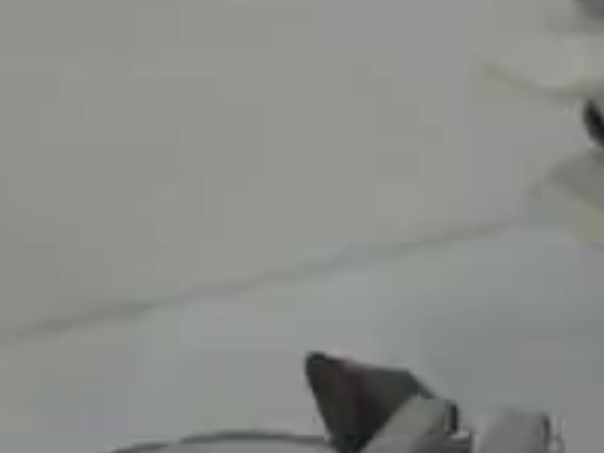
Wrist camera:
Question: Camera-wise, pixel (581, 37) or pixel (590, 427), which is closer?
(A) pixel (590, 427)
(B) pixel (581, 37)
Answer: B

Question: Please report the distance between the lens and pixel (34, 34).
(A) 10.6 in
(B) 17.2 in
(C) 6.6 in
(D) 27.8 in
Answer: D

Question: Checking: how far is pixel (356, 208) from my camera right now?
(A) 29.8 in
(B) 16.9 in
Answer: A

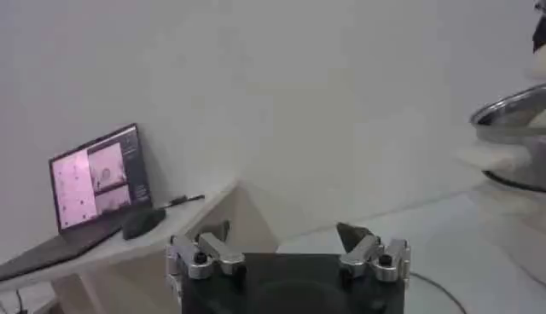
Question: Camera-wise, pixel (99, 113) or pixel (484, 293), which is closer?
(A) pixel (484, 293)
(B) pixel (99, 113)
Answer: A

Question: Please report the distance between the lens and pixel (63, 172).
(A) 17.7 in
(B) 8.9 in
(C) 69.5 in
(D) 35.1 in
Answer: D

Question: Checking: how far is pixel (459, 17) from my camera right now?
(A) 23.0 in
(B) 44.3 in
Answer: A

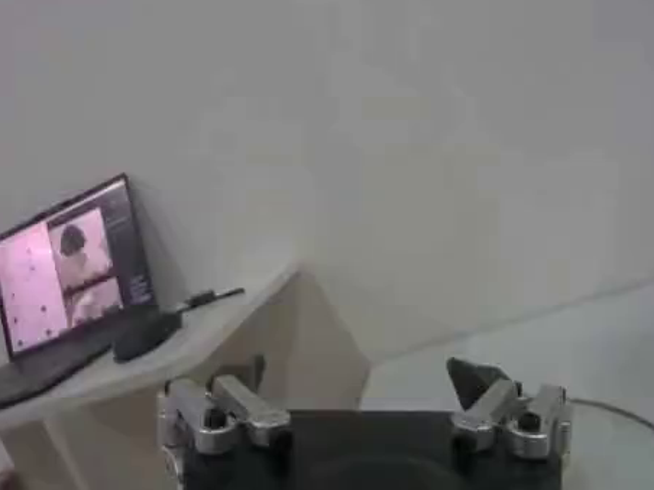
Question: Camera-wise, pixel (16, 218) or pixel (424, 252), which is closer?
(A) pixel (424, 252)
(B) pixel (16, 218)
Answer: A

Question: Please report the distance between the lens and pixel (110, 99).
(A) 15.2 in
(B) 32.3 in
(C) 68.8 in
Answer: B

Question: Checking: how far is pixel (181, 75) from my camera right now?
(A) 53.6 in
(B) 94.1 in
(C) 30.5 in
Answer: C

